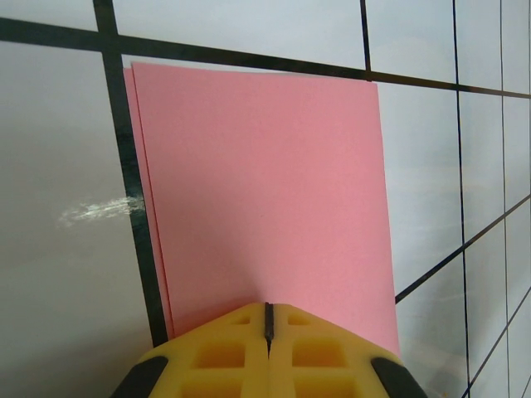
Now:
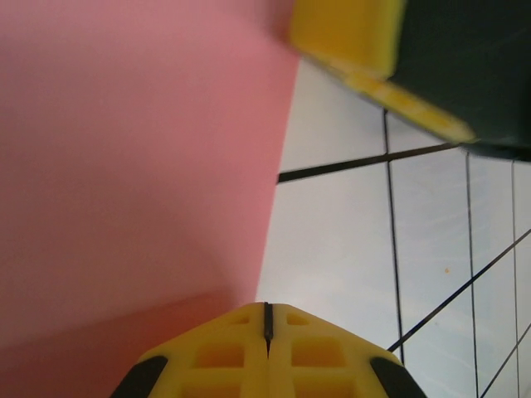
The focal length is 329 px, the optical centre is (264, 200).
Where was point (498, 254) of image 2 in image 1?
[492, 345]
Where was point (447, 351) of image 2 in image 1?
out of view
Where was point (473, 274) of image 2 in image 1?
[469, 381]
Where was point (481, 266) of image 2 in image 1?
[477, 367]
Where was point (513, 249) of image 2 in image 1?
[506, 332]
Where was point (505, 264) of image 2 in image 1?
[499, 352]
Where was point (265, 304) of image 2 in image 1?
on the gripper
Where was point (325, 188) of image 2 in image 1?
hidden
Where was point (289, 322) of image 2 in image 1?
on the gripper
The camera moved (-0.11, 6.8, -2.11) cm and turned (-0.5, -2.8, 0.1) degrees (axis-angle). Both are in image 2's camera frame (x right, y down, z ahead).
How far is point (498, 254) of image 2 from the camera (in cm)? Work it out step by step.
Match in image 1: (492, 345)
Lens distortion: small
Corrected for the turn = (492, 345) rotated by (0.5, 2.8, -0.1) degrees = (516, 346)
Parallax in y = 346 - 254 = 92 px
Pixels from centre = 346 - 200 = 146 px
Depth = (focal length * move down - pixels from centre * move ahead) / parallax = (329 * 6.8 - 146 * (-2.11)) / 92 = (2237.2 - (-308.06)) / 92 = 2545.26 / 92 = 27.7 cm
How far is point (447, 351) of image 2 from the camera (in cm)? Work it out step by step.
Match in image 1: out of view, so can't triangulate
Depth ~ 21.6 cm
